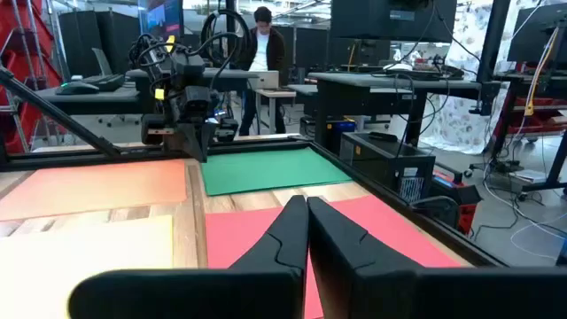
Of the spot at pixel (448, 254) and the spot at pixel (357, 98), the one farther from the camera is the spot at pixel (357, 98).
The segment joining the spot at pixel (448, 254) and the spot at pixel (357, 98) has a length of 0.98 m.
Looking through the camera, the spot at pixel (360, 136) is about 1.77 m away.
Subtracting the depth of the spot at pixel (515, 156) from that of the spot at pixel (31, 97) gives -3.11 m.
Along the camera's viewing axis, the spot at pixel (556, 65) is 2.71 m out.
